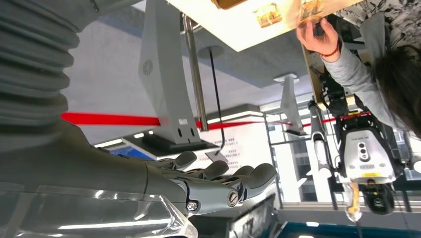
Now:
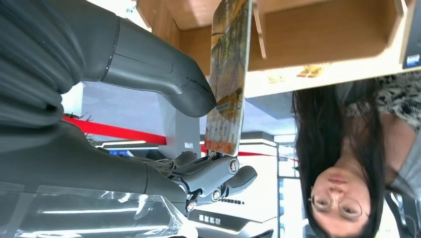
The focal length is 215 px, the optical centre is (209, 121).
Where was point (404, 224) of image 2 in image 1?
[394, 156]
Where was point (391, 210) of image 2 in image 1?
[382, 146]
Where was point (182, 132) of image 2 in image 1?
[173, 108]
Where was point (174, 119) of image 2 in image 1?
[162, 98]
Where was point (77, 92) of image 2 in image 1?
hidden
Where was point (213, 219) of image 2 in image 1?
hidden
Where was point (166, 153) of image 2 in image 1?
[162, 134]
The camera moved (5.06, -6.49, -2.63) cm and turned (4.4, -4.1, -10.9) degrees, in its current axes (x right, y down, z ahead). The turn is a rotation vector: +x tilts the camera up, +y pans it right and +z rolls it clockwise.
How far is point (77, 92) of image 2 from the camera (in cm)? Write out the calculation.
Match in image 1: hidden, so can't triangulate
Estimated depth ~ 259.3 cm
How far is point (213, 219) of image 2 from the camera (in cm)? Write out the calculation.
Match in image 1: hidden, so can't triangulate
Estimated depth ~ 493.4 cm
